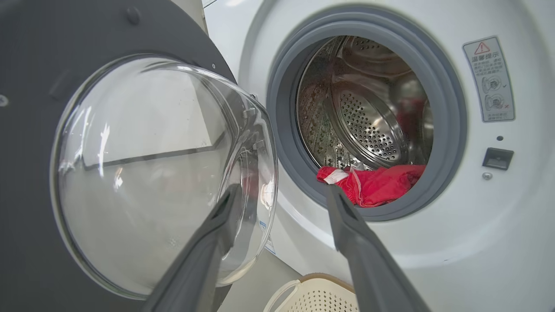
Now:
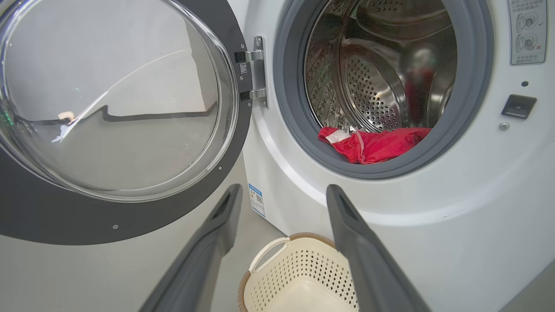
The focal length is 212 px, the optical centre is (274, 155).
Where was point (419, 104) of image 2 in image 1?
[415, 130]
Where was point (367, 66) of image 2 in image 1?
[359, 99]
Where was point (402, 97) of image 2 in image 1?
[396, 125]
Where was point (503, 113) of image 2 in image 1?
[484, 165]
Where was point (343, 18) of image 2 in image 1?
[330, 58]
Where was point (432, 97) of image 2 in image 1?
[425, 125]
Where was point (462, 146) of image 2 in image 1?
[452, 192]
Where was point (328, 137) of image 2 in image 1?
[326, 178]
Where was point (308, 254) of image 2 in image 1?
[321, 294]
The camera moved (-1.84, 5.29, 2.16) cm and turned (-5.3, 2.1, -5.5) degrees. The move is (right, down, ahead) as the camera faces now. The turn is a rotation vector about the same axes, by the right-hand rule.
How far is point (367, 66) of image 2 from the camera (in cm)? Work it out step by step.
Same point in image 1: (359, 99)
Lens distortion: small
Without the rotation = (359, 99) rotated by (5.3, -2.1, 5.5) degrees = (358, 87)
Shift in y = 87 − 66 = 21 px
Pixels from centre = 87 − 155 = -68 px
Depth = (focal length × move down − pixels from centre × move ahead) / shift = (212 × 5.29 − (-68) × 2.16) / 21 = (1121.48 − (-146.88)) / 21 = 1268.36 / 21 = 60.4 cm
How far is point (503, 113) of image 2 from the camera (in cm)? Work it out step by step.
Same point in image 1: (484, 165)
Lens distortion: too large to triangulate
Estimated depth ≈ 20.3 cm
